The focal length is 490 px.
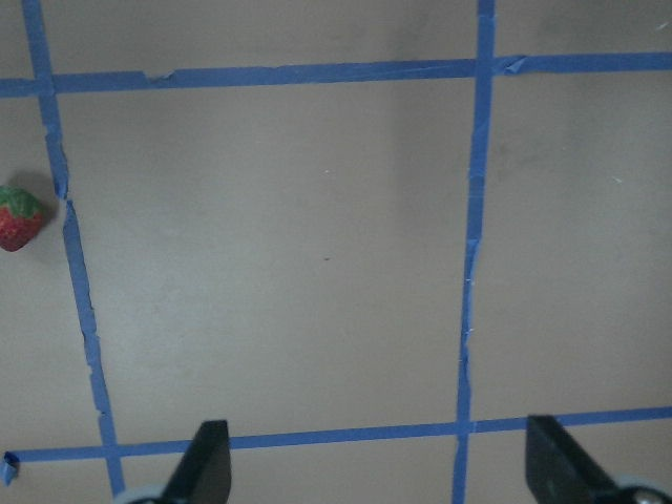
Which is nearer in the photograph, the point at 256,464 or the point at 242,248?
the point at 242,248

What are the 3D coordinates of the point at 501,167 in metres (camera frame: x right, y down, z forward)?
(0.099, -0.052, 0.295)

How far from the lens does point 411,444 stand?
0.351 meters

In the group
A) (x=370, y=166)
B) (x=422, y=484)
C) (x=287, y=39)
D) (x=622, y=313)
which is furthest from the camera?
(x=422, y=484)

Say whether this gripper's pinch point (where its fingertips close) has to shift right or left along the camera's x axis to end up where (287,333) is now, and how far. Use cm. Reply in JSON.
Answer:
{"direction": "left", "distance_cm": 4.5}

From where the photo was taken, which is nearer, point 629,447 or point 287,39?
point 287,39

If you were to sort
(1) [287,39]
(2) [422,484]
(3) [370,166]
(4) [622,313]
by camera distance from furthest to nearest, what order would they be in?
(2) [422,484]
(4) [622,313]
(3) [370,166]
(1) [287,39]

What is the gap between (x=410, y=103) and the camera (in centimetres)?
28.1

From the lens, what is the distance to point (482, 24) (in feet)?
0.887

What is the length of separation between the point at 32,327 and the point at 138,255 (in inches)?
3.34

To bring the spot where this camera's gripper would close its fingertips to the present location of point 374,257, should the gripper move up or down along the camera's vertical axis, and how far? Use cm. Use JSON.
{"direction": "up", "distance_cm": 5.5}

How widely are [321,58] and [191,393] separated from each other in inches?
8.98

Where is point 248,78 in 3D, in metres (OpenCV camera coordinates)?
(-0.050, -0.097, 0.271)

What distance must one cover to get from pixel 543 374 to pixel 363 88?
8.99 inches

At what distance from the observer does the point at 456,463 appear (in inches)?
14.12

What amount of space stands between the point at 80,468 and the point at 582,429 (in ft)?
1.181

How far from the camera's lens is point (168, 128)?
0.277m

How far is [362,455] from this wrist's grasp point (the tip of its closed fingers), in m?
0.210

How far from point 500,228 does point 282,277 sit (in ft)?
0.459

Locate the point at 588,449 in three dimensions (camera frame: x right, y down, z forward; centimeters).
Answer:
(18.7, 14.7, 36.3)

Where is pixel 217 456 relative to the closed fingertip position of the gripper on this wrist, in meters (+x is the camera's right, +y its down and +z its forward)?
(-0.044, -0.003, -0.029)

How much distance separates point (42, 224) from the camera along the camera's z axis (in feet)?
0.935

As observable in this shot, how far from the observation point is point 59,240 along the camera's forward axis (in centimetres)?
29.2

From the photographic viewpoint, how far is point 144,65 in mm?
266

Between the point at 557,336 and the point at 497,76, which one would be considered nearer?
the point at 497,76

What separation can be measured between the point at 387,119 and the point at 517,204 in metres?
0.097

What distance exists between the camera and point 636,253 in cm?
31.7
